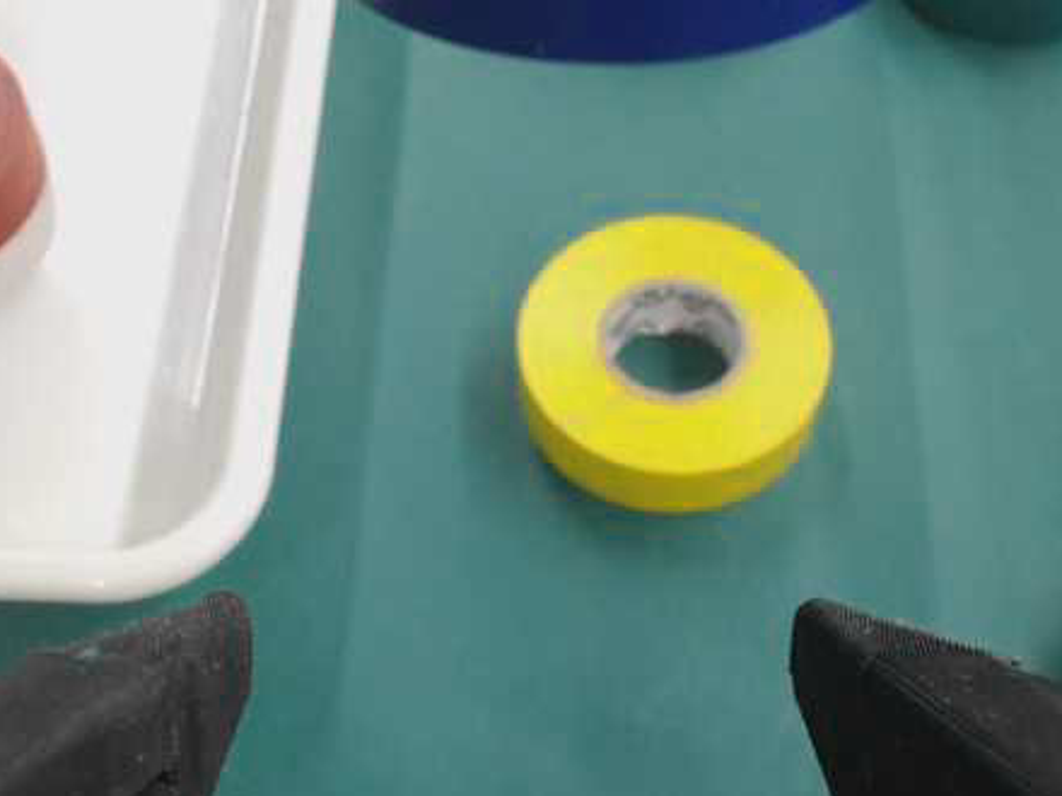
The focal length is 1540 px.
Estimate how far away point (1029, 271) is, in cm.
39.5
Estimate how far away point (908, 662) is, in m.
0.136
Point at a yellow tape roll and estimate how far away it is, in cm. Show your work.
Pixel: (643, 447)
Endpoints: (520, 365), (829, 365)
Span in the image = 829 - 520 = 309 px
Real span ≈ 7.2 cm
Distance = focal length · real span / span in the image = 1540 · 7.2 / 309 = 35.9 cm
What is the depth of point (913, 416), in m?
0.375
